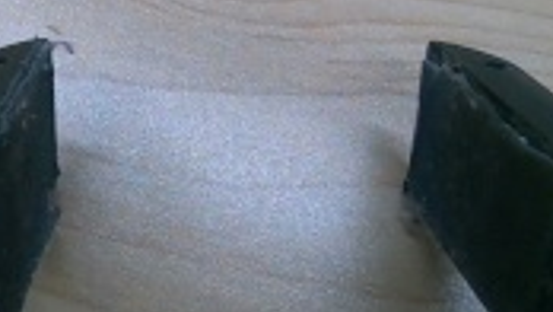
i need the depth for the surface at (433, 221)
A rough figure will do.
Roughly 11 cm

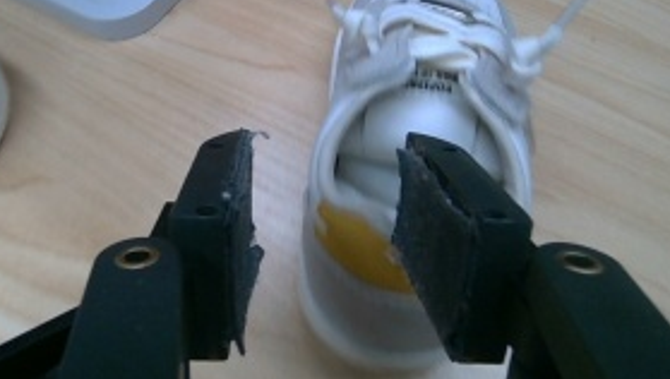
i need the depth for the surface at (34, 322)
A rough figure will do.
Roughly 16 cm

